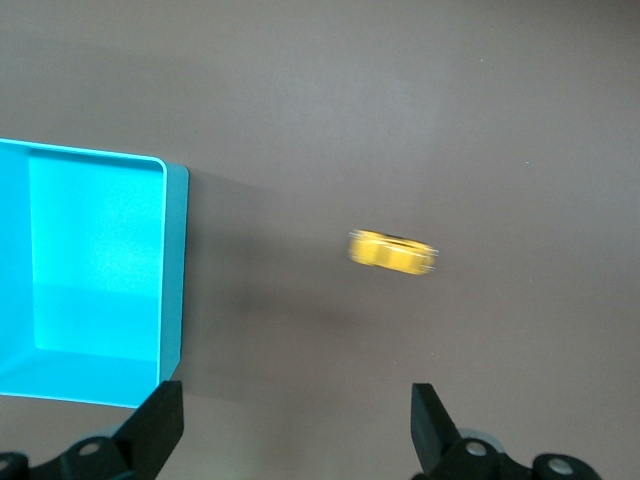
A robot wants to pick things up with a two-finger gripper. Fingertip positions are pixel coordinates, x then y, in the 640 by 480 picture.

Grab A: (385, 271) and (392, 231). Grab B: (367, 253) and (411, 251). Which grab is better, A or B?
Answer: A

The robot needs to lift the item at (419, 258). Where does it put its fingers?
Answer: [[383, 273], [394, 230]]

